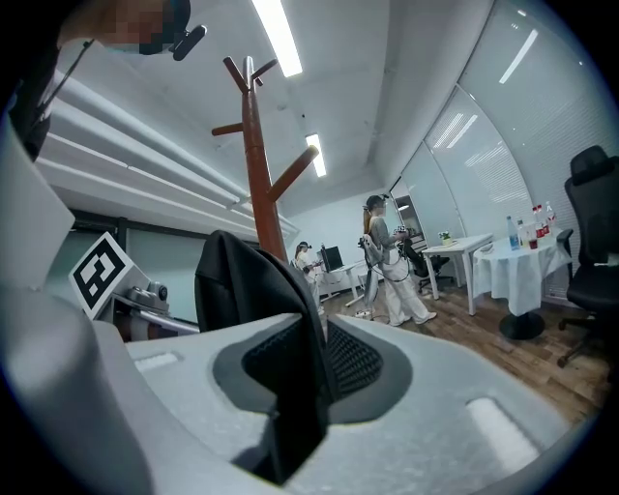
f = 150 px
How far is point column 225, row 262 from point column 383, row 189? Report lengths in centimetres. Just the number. 462.8
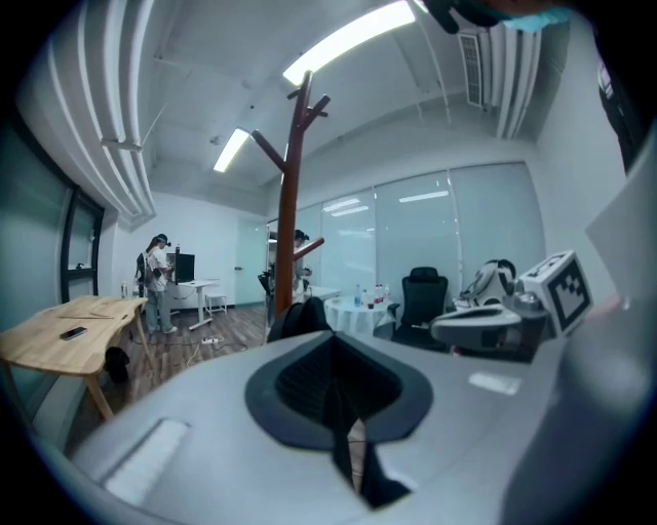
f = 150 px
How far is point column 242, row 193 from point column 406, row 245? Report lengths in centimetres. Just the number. 419.4
